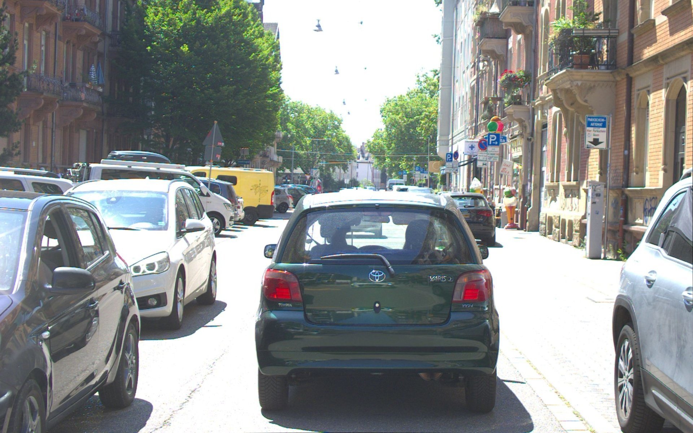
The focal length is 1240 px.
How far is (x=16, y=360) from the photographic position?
6.10 metres

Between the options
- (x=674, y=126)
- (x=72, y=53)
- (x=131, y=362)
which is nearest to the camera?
(x=131, y=362)

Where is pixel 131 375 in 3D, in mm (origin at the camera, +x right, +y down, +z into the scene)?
(-1446, 1106, 8411)

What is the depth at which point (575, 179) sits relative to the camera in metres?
35.7

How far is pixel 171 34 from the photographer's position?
6179cm

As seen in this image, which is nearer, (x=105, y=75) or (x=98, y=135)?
(x=105, y=75)

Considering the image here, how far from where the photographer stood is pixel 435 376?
25.4 ft

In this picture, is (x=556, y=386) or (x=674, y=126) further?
(x=674, y=126)

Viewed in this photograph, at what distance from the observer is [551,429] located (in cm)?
795

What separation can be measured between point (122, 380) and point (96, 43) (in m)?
52.8

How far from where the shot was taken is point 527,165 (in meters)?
46.5

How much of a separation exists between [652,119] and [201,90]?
37375 millimetres

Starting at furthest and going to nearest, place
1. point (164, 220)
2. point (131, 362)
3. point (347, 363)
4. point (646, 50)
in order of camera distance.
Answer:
point (646, 50) → point (164, 220) → point (131, 362) → point (347, 363)

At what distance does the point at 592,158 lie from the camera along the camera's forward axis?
33.9 meters

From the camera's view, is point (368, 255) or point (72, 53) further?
point (72, 53)

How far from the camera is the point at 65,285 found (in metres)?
6.81

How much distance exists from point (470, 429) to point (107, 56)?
190ft

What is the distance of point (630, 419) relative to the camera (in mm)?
7865

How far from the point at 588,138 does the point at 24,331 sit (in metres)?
29.1

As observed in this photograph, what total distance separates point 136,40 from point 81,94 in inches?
510

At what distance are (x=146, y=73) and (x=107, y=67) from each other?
458 cm

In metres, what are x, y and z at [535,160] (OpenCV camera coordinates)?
(7.12, -1.90, 46.06)

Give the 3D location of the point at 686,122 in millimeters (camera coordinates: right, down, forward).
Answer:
(6666, -1738, 24062)
